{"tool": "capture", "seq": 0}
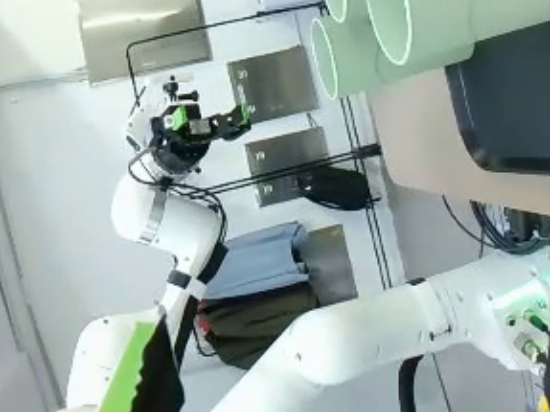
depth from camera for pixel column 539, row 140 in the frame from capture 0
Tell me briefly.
Depth: 0.61 meters.
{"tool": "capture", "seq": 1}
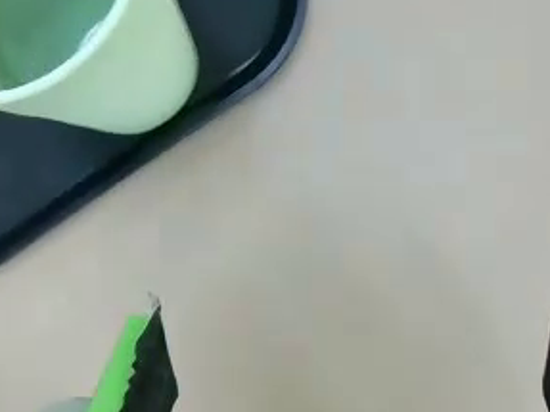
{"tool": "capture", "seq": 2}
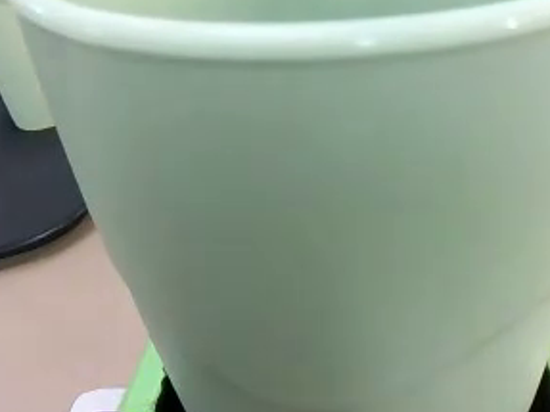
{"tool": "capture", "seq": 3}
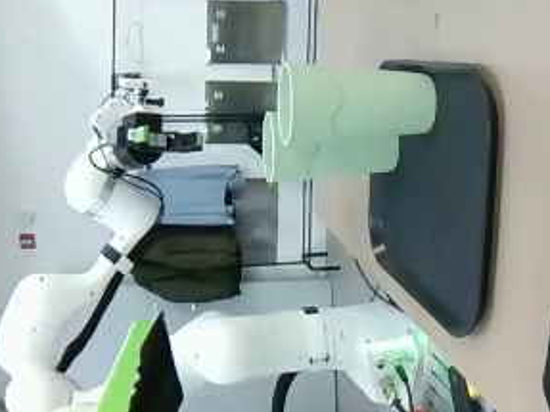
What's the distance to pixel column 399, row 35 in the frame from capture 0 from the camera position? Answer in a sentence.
It's about 0.48 meters away.
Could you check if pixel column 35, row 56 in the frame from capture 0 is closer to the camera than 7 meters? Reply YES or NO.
YES
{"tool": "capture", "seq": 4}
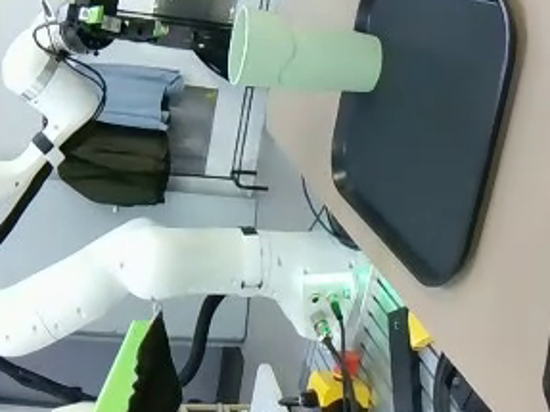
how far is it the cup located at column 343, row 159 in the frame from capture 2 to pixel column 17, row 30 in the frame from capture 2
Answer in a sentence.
That's roughly 0.45 meters.
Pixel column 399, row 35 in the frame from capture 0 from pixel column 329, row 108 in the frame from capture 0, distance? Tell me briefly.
Just about 3.94 meters.
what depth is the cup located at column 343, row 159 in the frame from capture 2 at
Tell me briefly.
Looks like 0.06 meters.
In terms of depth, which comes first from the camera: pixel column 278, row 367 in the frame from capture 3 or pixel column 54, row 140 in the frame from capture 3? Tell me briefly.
pixel column 278, row 367 in the frame from capture 3
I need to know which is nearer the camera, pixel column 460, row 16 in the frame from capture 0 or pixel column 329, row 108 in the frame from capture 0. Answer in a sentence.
That's pixel column 460, row 16 in the frame from capture 0.
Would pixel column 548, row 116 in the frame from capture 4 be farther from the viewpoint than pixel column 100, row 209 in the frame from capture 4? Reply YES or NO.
NO
